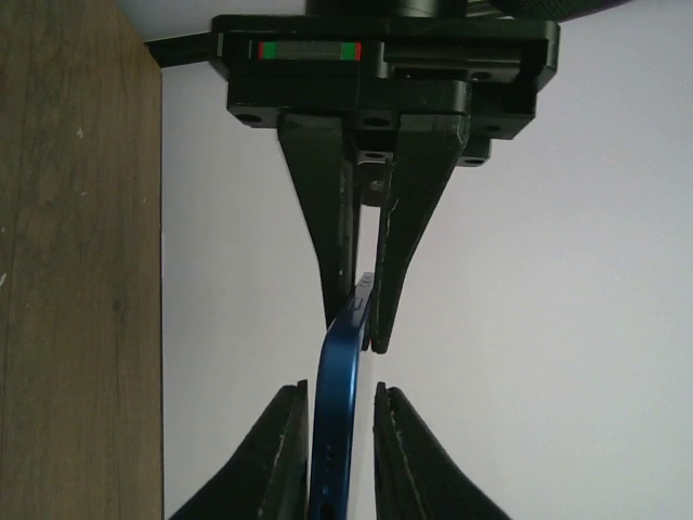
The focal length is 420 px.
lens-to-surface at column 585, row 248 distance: 21.8 inches
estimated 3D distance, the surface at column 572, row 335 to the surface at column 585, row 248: 4.6 inches
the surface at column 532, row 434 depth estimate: 19.8 inches
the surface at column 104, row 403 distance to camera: 15.9 inches
